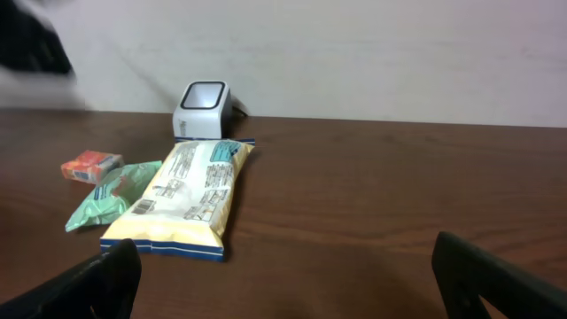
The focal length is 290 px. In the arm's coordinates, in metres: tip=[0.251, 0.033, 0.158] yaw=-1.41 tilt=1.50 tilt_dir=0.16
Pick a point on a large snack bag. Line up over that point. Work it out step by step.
Large snack bag: at (182, 199)
Spot straight below the gripper: below the image
Offset right in the image ≈ -0.122 m
Offset up in the image ≈ 0.203 m
Image right, in the arm's axes = (cos(yaw), sin(yaw)) = (cos(-1.41), sin(-1.41)) = (0.160, -0.987)
Image up, in the arm's axes = (-sin(yaw), cos(yaw)) = (0.987, 0.160)
Move = offset right · image right + offset up · image up = -0.122 · (0.160, -0.987) + 0.203 · (0.987, 0.160) = (0.181, 0.153) m
Goal = tip + move = (0.251, 0.033) + (0.181, 0.153) = (0.432, 0.186) m
Length of the move = √(0.181² + 0.153²) = 0.237 m
Lined up before the move (within 0.02 m)? 0.237 ≥ 0.02, so no
